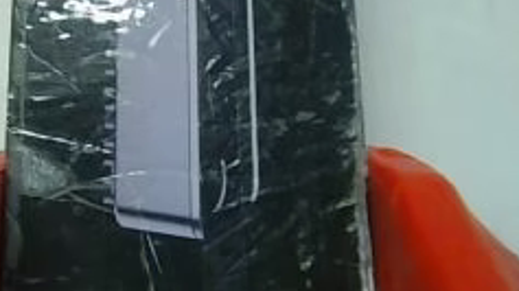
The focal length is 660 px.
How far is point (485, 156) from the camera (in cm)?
15.0
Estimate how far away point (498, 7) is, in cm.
15.8
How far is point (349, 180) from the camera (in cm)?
10.6
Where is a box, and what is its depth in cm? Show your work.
Position in the image: (187, 136)
Opposite edges: (13, 11), (350, 16)
Size in the image = √((350 - 13)² + (16 - 11)²) = 337 px
True size ≈ 5.6 cm
Distance = focal length · true size / size in the image = 660 · 5.6 / 337 = 11.0 cm
